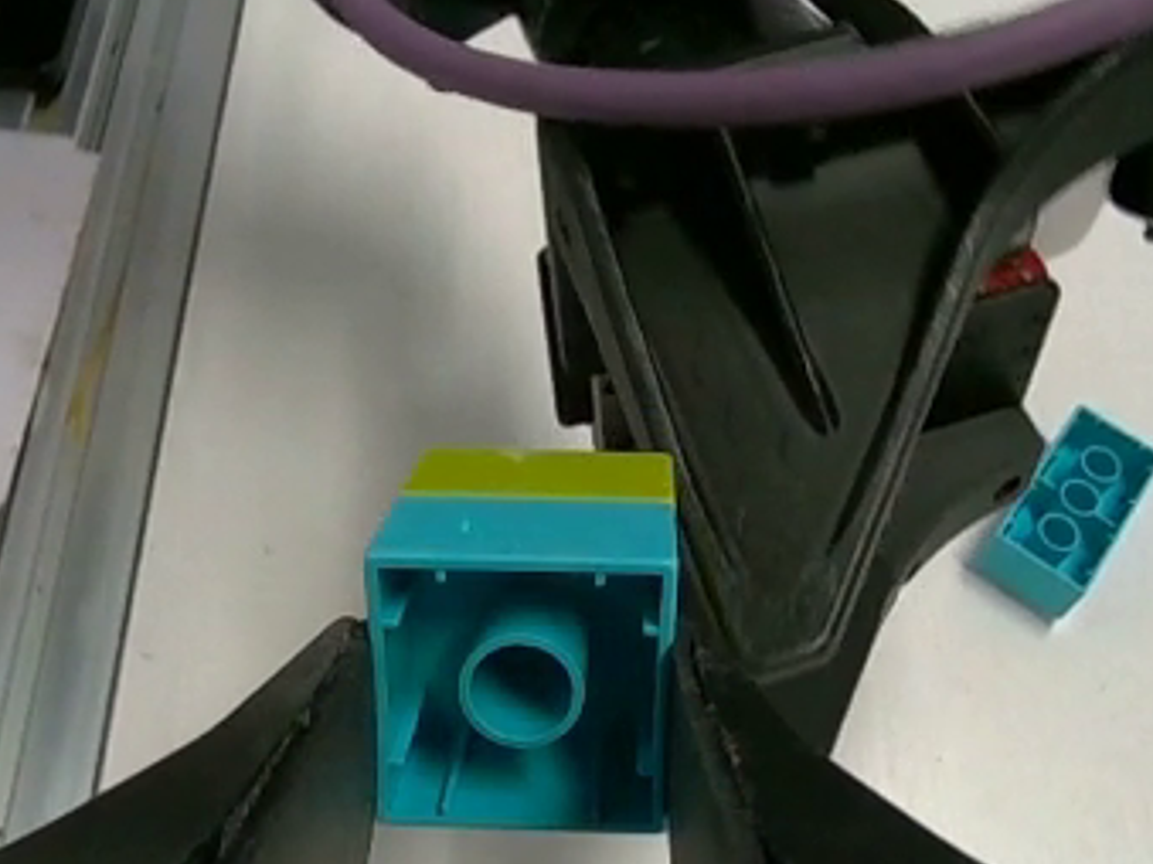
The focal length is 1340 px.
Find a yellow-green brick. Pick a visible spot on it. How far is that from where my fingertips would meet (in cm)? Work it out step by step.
Where the fingertips would meet: pixel (526, 658), depth ≈ 14.9 cm
Yellow-green brick: pixel (539, 481), depth ≈ 15.2 cm
Forward = object depth − fingertip depth = 15.2 − 14.9 = 0.3 cm
Right of the fingertips ≈ 0.1 cm
Down from the fingertips ≈ -2.0 cm
Straight-line distance = √(forward² + right² + down²) = √(0.3² + 0.1² + (-2.0)²) = 2.0 cm
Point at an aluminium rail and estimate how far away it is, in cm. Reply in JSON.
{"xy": [127, 250], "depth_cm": 44.7}
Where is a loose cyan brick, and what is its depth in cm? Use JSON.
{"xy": [1073, 511], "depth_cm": 41.2}
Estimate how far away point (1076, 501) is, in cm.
42.0
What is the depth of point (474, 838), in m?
0.36
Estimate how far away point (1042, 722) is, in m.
0.40
